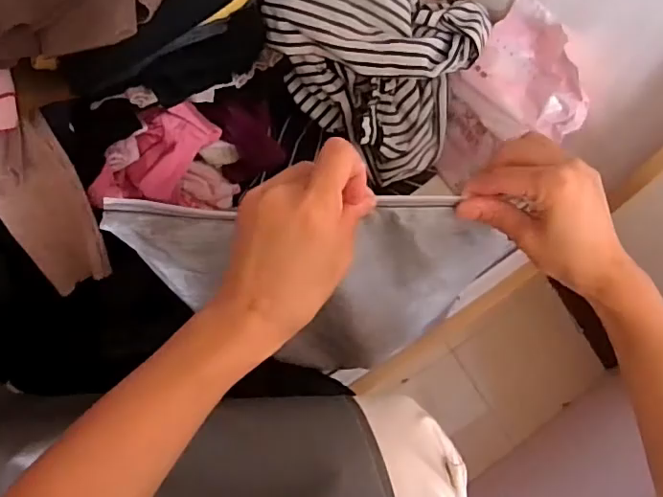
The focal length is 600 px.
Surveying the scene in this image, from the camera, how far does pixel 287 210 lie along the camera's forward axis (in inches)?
11.97

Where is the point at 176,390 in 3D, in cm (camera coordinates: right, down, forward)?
(-7.7, 7.2, 28.7)

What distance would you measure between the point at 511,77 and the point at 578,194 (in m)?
0.32

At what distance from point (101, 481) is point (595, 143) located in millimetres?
578

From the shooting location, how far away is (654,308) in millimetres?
322

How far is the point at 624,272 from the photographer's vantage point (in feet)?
1.09

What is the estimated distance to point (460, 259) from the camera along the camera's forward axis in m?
0.43

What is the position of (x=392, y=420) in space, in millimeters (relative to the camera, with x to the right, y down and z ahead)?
(43, 117, 391)

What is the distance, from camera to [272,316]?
31.5 centimetres

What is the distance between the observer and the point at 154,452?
0.912 ft

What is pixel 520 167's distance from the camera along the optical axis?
0.36m

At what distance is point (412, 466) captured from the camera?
0.38 m

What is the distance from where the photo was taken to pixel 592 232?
0.33 meters

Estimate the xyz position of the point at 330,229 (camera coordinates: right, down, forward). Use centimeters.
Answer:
(0.0, -1.0, 30.5)
